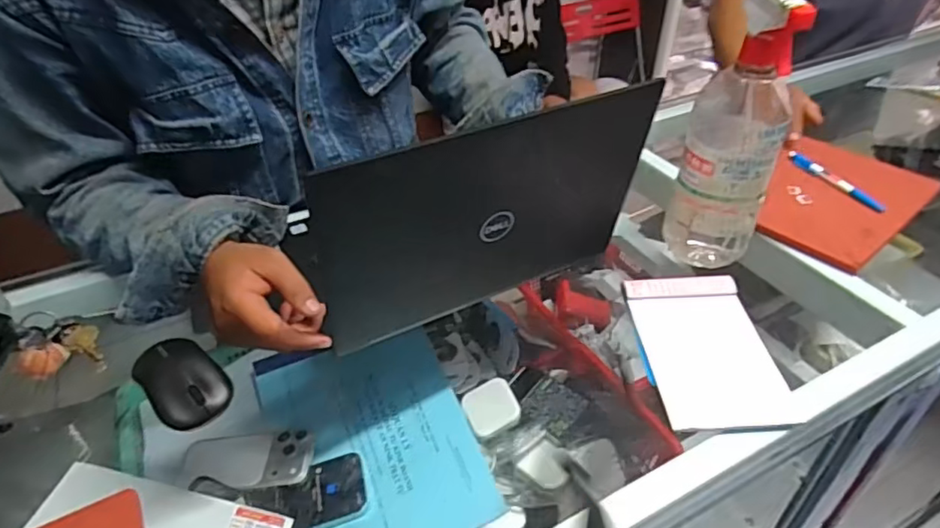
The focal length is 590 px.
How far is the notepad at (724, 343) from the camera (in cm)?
53.1
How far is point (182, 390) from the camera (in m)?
0.475
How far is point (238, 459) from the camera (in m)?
0.643
